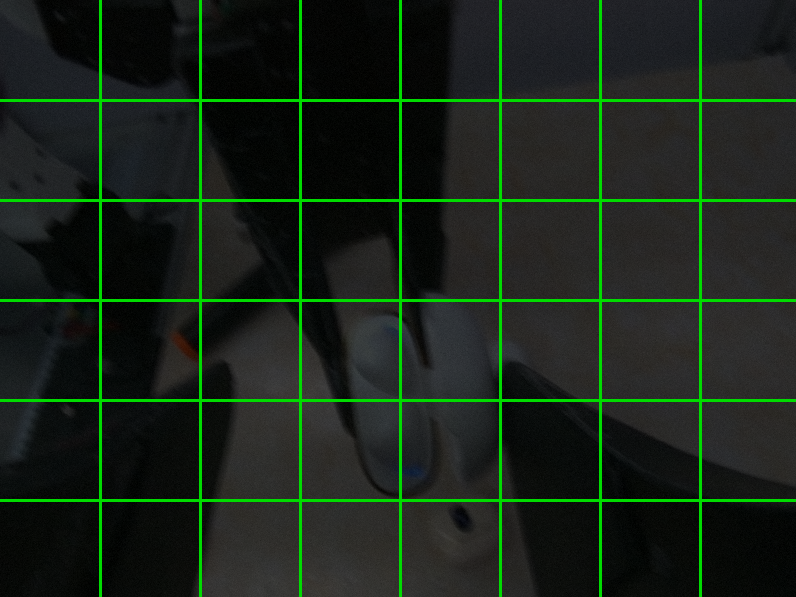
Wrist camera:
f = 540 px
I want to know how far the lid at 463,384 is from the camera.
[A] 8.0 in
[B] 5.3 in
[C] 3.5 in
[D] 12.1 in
[B] 5.3 in
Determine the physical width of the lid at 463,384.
0.6 in
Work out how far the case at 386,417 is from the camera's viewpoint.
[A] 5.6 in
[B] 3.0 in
[A] 5.6 in
